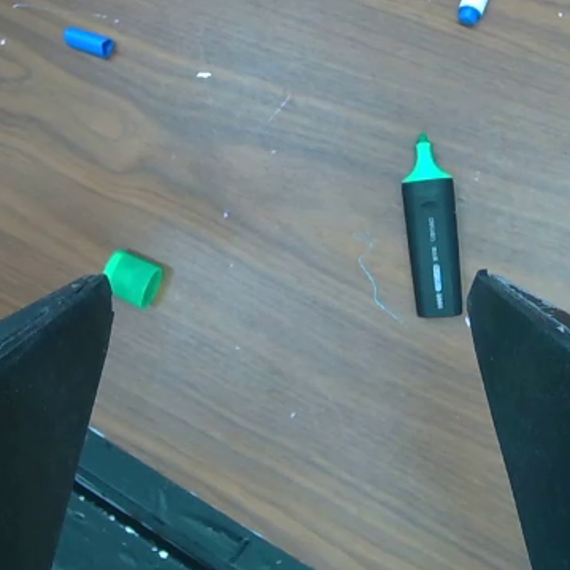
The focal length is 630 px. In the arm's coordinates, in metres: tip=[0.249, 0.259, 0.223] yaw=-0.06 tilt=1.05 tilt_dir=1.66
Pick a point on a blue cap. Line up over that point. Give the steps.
Blue cap: at (469, 13)
Spot straight below the gripper: (382, 301)
Gap right in the picture ~ 0.054 m
Gap up in the picture ~ 0.158 m
Picture right, in the arm's axes = (cos(yaw), sin(yaw)) = (cos(-0.06), sin(-0.06)) = (0.998, -0.060)
Picture up, in the arm's axes = (-sin(yaw), cos(yaw)) = (0.060, 0.998)
Move = gap right * picture right + gap up * picture up = 0.054 * (0.998, -0.060) + 0.158 * (0.060, 0.998) = (0.063, 0.154) m
Target = tip + move = (0.249, 0.259) + (0.063, 0.154) = (0.312, 0.413) m
Distance to move = sqrt(0.063**2 + 0.154**2) = 0.166 m
Lined up to begin with (within 0.02 m)? 0.166 >= 0.02, so no
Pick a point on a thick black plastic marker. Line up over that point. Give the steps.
Thick black plastic marker: at (427, 188)
Spot straight below the gripper: (382, 301)
Gap right in the picture ~ 0.028 m
Gap up in the picture ~ 0.059 m
Picture right, in the arm's axes = (cos(yaw), sin(yaw)) = (cos(-0.06), sin(-0.06)) = (0.998, -0.060)
Picture up, in the arm's axes = (-sin(yaw), cos(yaw)) = (0.060, 0.998)
Move = gap right * picture right + gap up * picture up = 0.028 * (0.998, -0.060) + 0.059 * (0.060, 0.998) = (0.031, 0.057) m
Target = tip + move = (0.249, 0.259) + (0.031, 0.057) = (0.280, 0.316) m
Distance to move = sqrt(0.031**2 + 0.057**2) = 0.065 m
Lined up to begin with (within 0.02 m)? 0.065 >= 0.02, so no
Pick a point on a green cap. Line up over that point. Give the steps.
Green cap: at (134, 278)
Spot straight below the gripper: (382, 301)
Gap right in the picture ~ -0.143 m
Gap up in the picture ~ 0.012 m
Picture right, in the arm's axes = (cos(yaw), sin(yaw)) = (cos(-0.06), sin(-0.06)) = (0.998, -0.060)
Picture up, in the arm's axes = (-sin(yaw), cos(yaw)) = (0.060, 0.998)
Move = gap right * picture right + gap up * picture up = -0.143 * (0.998, -0.060) + 0.012 * (0.060, 0.998) = (-0.142, 0.021) m
Target = tip + move = (0.249, 0.259) + (-0.142, 0.021) = (0.107, 0.280) m
Distance to move = sqrt((-0.142)**2 + 0.021**2) = 0.144 m
Lined up to begin with (within 0.02 m)? 0.144 >= 0.02, so no
